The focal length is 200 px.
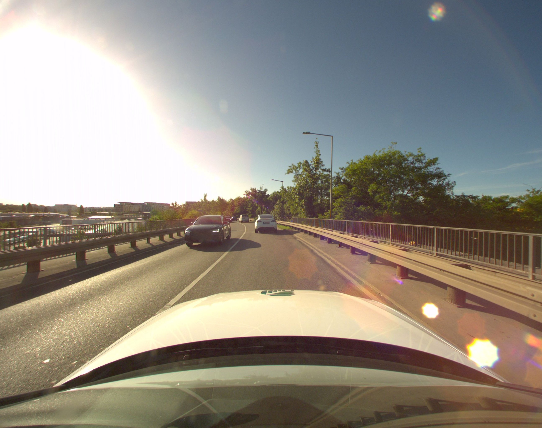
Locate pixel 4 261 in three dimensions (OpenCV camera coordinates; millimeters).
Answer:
(-6115, 1088, 4594)

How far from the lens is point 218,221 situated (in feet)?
42.6

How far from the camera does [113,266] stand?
20.9ft

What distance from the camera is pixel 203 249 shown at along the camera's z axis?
9.28 m

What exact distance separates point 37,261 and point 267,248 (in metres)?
6.98

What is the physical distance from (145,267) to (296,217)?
2460 cm

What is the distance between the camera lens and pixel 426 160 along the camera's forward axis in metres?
19.4

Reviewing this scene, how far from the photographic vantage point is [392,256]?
4319 millimetres

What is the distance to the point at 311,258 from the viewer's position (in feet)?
22.1

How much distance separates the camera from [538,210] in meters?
17.9

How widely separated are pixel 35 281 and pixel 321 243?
363 inches

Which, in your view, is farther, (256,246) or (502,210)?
(502,210)

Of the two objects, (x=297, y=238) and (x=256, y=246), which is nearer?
(x=256, y=246)

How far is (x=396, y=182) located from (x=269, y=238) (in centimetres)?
1209

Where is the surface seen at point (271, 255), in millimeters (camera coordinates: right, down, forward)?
(-135, 1549, 7438)

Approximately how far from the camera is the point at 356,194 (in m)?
18.2

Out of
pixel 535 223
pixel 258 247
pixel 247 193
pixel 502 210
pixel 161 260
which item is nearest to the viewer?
pixel 161 260

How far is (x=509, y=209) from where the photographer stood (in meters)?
22.6

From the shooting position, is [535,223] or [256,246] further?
[535,223]

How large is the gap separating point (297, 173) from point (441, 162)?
17.6 meters

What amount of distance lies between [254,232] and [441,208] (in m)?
16.5

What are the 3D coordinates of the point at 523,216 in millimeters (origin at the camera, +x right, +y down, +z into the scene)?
(21956, 333, 17916)

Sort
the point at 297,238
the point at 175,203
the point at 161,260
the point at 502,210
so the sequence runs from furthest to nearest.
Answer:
the point at 175,203 → the point at 502,210 → the point at 297,238 → the point at 161,260
